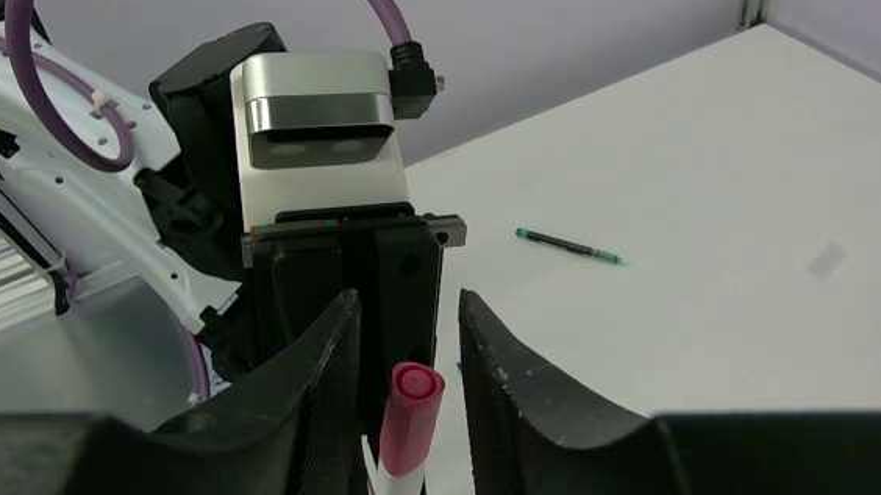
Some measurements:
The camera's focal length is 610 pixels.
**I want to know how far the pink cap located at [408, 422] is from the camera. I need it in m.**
0.137 meters.

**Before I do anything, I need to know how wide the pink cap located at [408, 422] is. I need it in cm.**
Approximately 1.1 centimeters.

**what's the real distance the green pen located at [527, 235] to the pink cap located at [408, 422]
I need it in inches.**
About 21.0 inches apart.

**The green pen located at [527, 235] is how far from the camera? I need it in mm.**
The green pen located at [527, 235] sits about 656 millimeters away.

